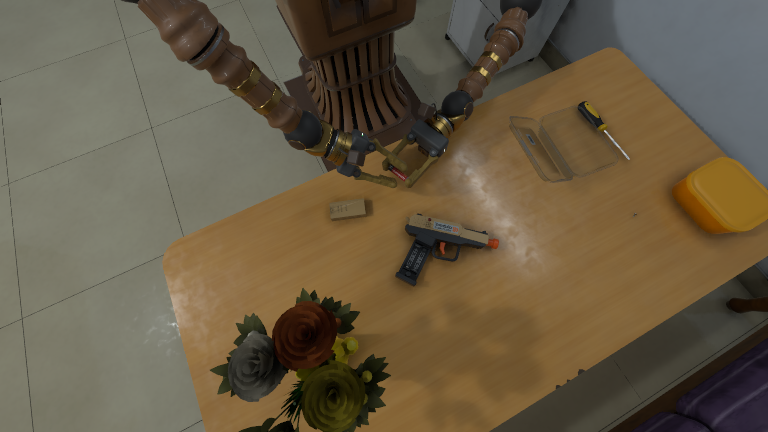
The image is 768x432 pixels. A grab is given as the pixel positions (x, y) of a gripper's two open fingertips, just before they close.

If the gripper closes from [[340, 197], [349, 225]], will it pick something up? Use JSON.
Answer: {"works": true}

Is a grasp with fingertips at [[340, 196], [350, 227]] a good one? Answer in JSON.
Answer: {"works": true}

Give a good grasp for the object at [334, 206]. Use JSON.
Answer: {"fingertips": [[347, 198], [349, 223]]}

